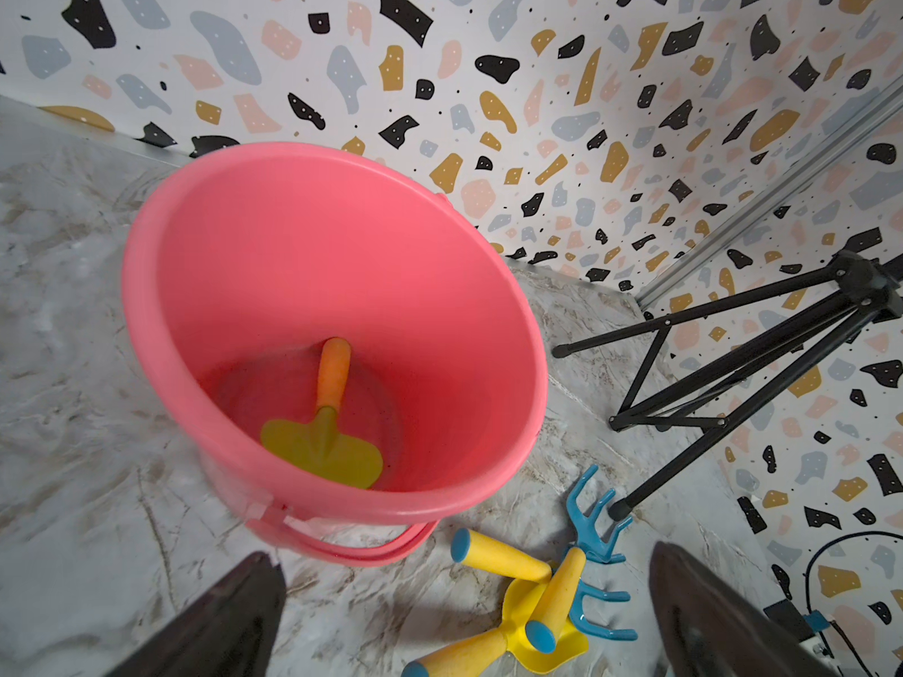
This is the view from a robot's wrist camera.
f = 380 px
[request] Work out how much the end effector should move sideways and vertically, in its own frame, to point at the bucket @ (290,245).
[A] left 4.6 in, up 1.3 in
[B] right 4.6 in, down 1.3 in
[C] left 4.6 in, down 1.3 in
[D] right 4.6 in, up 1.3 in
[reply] [A]
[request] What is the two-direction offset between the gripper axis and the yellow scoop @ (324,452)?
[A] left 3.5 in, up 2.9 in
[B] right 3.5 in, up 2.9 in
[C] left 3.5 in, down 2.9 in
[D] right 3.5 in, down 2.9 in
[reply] [C]
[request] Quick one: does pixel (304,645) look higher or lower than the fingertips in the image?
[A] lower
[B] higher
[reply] [A]
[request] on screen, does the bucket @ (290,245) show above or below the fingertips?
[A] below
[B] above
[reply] [B]
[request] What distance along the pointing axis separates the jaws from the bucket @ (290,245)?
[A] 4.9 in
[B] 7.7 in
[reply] [B]
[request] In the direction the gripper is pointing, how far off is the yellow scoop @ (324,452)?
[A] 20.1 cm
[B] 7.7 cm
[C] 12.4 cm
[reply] [C]
